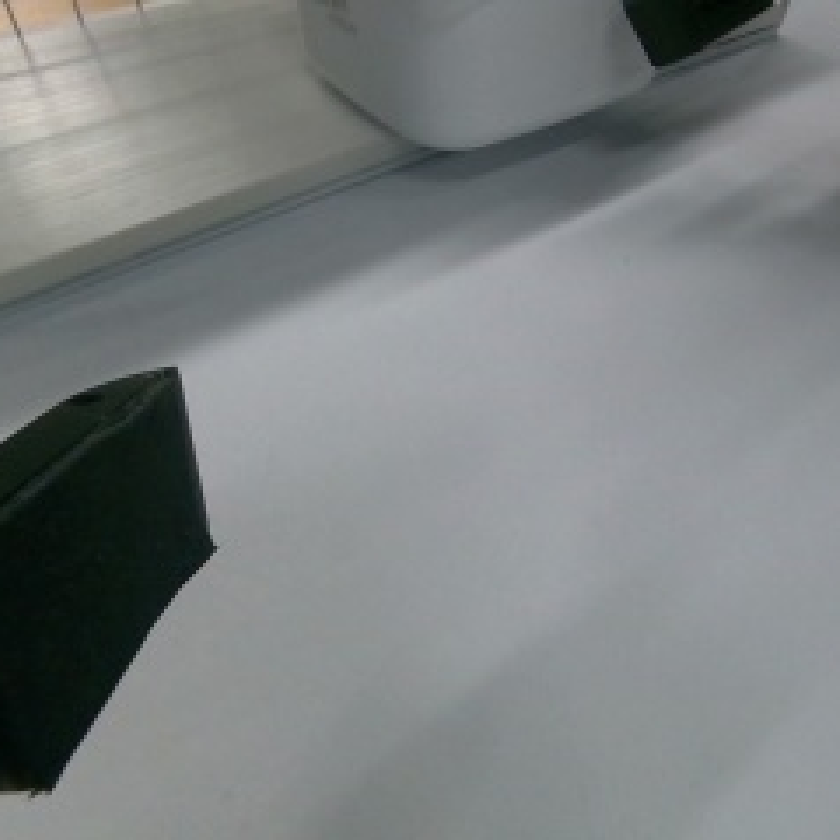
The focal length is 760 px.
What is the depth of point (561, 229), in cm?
26.4
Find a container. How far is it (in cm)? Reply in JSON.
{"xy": [467, 68], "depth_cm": 24.3}
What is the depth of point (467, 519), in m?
0.182
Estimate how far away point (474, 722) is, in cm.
15.0
